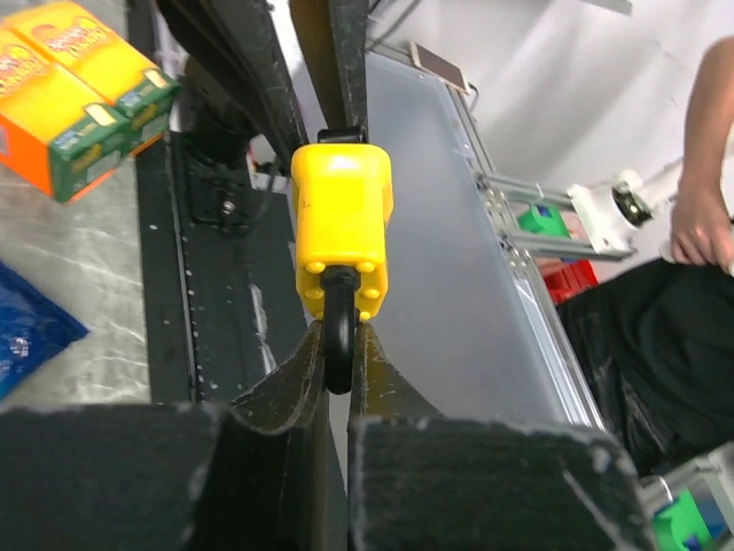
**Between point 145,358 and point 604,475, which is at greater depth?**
point 145,358

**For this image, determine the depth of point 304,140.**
13.5 cm

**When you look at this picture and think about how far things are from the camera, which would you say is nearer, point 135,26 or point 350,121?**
point 350,121

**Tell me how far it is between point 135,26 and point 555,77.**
95.3 cm

